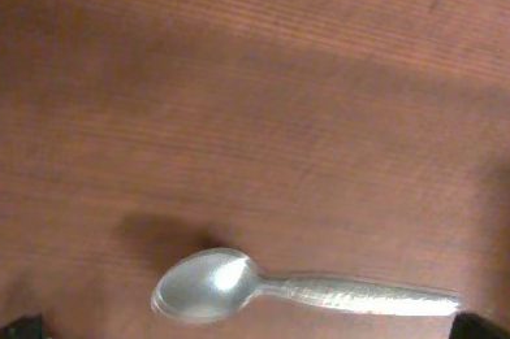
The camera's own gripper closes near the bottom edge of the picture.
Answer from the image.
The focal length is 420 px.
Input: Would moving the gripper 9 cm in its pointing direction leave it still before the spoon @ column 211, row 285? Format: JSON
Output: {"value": false}
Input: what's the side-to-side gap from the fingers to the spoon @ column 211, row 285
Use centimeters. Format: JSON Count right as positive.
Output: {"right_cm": -1.5}
